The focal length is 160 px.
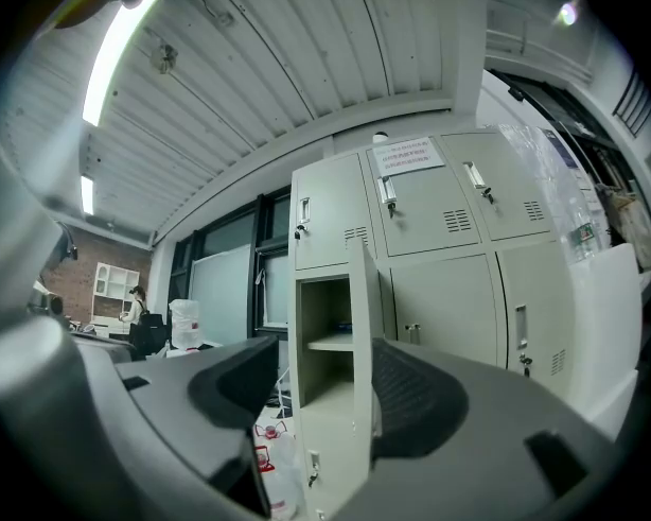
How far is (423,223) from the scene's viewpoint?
396 mm

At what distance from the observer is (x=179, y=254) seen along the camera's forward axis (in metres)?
2.70

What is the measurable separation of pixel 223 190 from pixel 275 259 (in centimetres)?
119.0

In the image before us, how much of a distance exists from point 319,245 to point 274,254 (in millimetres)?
1192

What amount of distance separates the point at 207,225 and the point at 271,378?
10.173ft

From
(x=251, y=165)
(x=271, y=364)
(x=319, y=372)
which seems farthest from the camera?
(x=251, y=165)

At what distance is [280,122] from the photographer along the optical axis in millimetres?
1236

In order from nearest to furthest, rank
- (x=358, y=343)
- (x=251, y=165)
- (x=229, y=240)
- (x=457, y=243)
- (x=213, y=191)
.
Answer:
(x=358, y=343) < (x=457, y=243) < (x=251, y=165) < (x=213, y=191) < (x=229, y=240)

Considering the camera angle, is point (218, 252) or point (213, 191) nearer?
point (213, 191)

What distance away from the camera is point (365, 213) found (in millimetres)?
471

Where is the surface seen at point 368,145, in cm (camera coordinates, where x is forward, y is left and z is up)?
(53.0, -16.5, 44.1)

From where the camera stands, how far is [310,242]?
525mm

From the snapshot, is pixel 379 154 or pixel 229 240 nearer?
pixel 379 154

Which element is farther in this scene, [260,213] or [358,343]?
[260,213]

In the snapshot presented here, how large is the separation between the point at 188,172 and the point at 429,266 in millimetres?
2659

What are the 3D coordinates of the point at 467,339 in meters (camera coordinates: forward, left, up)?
(0.286, -0.339, -0.187)

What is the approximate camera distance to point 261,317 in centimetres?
147.0

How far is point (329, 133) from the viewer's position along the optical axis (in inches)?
47.98

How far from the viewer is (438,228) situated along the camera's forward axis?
14.82 inches

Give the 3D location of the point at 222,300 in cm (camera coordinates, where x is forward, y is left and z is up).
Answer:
(181.8, 132.9, -51.8)

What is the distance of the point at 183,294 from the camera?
7.446 feet

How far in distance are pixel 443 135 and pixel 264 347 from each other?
0.77m

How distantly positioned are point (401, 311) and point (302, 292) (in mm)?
313
